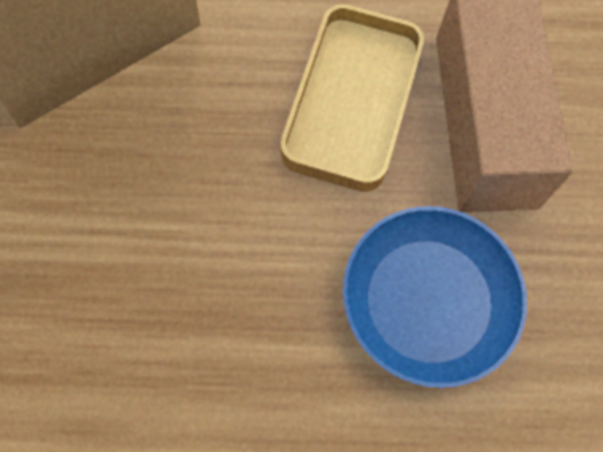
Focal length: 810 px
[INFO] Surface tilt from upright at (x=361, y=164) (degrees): 90°
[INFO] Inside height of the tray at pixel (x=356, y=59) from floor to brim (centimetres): 1cm
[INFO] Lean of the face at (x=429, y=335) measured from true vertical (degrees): 90°
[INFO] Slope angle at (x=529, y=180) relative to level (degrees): 89°
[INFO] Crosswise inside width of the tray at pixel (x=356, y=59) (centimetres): 5cm
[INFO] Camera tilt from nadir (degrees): 19°
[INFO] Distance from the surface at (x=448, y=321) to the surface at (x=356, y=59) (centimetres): 14cm
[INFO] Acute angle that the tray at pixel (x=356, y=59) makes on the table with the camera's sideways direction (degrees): 73°
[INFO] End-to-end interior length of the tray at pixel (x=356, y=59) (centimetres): 8cm
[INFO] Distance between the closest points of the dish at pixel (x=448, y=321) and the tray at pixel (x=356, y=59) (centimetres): 2cm
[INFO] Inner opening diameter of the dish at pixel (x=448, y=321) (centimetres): 7cm
